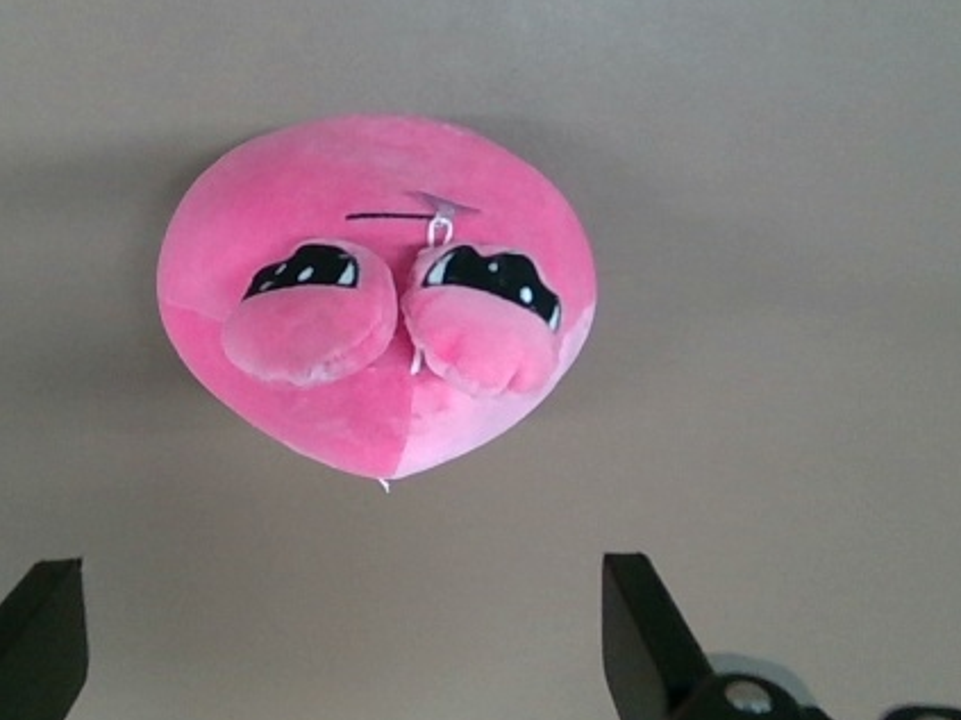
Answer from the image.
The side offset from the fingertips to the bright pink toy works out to 0.3 centimetres right.
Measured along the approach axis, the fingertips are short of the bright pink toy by 12.8 centimetres.
